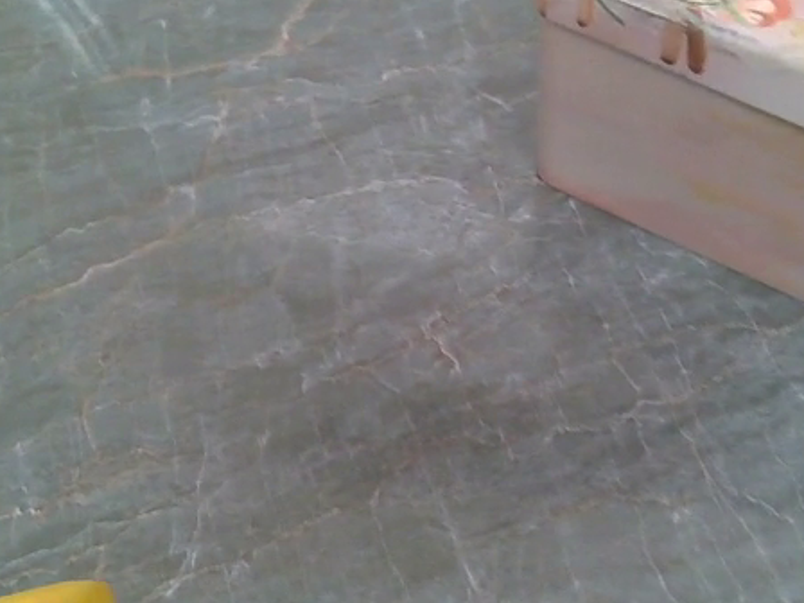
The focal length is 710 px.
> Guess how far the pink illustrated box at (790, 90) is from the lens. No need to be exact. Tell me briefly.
Maybe 162 mm.
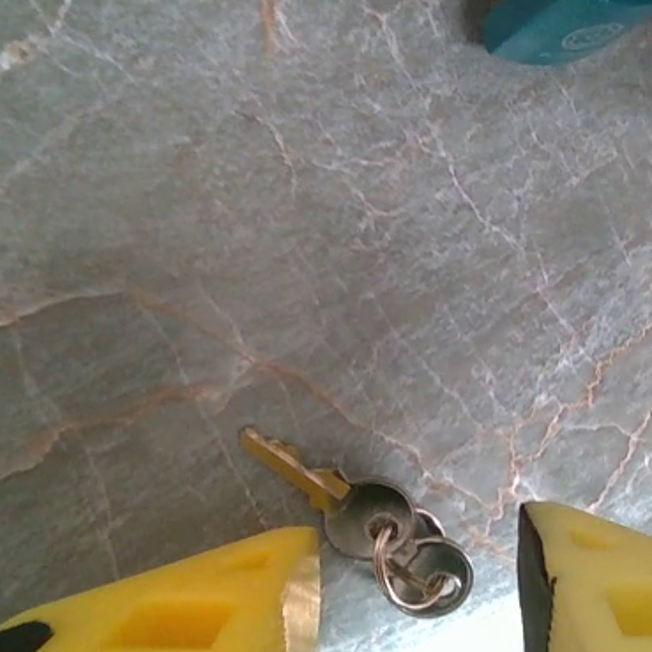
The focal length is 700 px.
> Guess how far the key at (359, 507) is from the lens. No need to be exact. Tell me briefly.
Maybe 108 mm.
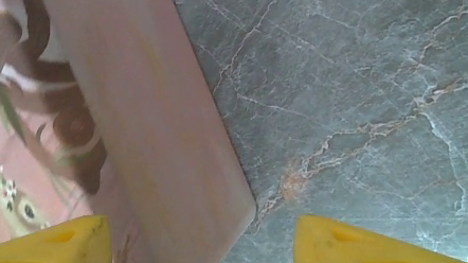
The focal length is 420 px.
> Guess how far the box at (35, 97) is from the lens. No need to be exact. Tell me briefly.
Maybe 115 mm.
